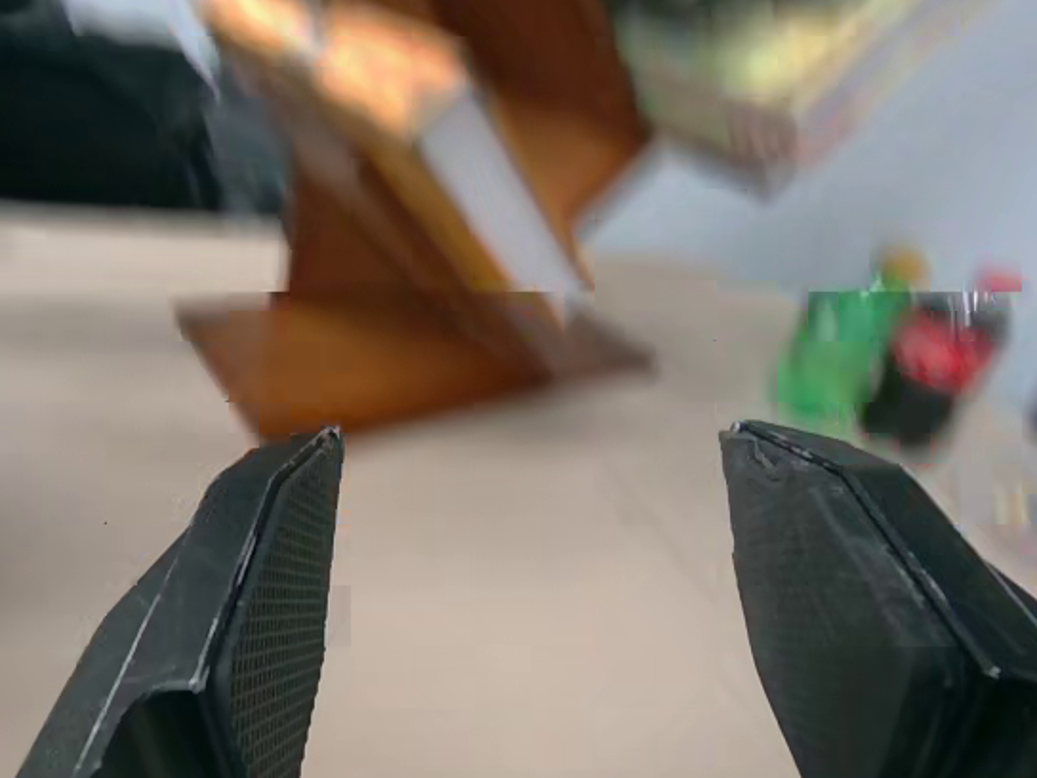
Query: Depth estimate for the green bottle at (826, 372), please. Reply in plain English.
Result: The depth of the green bottle at (826, 372) is 488 mm.
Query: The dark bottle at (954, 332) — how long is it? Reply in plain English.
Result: The actual length of the dark bottle at (954, 332) is close to 116 mm.
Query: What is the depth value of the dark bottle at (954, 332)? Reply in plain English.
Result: Looking through the camera, the dark bottle at (954, 332) is about 452 mm away.
